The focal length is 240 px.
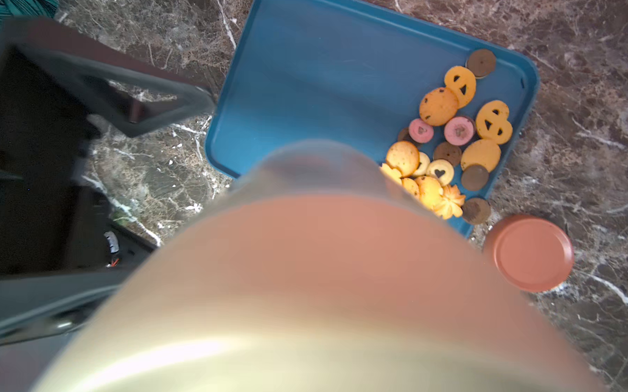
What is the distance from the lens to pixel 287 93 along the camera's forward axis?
335 millimetres

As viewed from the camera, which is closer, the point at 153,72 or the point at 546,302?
the point at 153,72

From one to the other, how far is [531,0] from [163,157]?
54.0 cm

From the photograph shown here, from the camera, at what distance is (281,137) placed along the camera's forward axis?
0.338 metres

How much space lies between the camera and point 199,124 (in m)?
0.369

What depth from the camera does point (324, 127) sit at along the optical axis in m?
0.326

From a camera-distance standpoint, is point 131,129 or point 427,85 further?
point 427,85

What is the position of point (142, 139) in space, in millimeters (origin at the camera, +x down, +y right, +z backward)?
(-87, -284, -390)

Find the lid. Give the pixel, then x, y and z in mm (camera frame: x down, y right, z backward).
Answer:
(532, 254), at (62, 251, -267)

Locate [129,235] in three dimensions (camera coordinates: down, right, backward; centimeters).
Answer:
(6.1, -30.6, -39.0)

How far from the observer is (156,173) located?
38.6cm

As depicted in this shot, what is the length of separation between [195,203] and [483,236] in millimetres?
410

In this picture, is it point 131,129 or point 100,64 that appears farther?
point 131,129

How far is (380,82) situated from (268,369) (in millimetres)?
331

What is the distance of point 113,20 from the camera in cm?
39.7

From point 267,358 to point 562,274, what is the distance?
365 millimetres

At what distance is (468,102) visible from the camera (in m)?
0.283

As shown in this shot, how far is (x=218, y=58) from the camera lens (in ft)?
1.183
